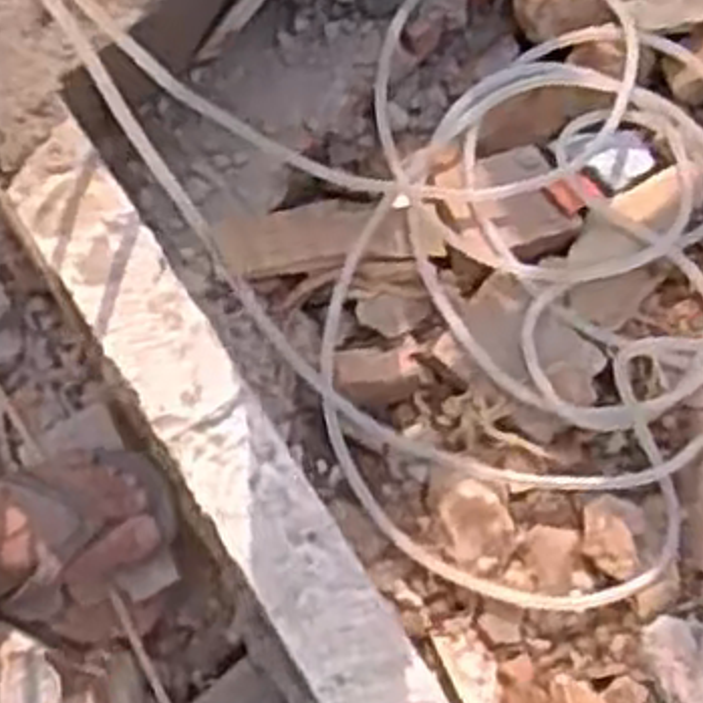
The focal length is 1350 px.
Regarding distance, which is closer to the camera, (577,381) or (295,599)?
(295,599)

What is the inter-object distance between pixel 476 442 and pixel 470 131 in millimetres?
252

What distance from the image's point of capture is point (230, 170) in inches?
43.48

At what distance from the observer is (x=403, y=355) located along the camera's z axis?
3.568 ft

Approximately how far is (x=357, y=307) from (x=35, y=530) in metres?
0.320

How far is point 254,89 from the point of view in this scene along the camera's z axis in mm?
1109

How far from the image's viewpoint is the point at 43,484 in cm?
114.2

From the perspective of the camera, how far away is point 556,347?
1.054m

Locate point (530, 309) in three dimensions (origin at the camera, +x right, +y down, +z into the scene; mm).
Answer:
(139, -33, 1050)

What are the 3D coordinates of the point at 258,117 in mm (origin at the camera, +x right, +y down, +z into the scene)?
(-77, -194, 1111)

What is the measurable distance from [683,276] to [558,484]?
0.636 feet

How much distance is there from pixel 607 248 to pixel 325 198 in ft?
0.798

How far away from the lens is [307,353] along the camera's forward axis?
1.093 meters

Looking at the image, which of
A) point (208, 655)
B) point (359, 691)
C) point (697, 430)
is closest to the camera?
point (359, 691)

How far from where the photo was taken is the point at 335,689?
2.878 feet

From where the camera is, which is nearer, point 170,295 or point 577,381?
point 170,295

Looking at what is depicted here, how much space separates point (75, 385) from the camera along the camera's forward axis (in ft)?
3.990

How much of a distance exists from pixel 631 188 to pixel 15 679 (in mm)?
622

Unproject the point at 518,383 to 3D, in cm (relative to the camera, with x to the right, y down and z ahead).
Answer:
(12.7, 2.4, 103.7)

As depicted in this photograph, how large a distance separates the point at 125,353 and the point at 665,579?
0.435 metres

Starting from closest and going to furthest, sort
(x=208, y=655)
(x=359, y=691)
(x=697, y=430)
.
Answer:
1. (x=359, y=691)
2. (x=697, y=430)
3. (x=208, y=655)

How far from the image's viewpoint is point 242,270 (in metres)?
1.097
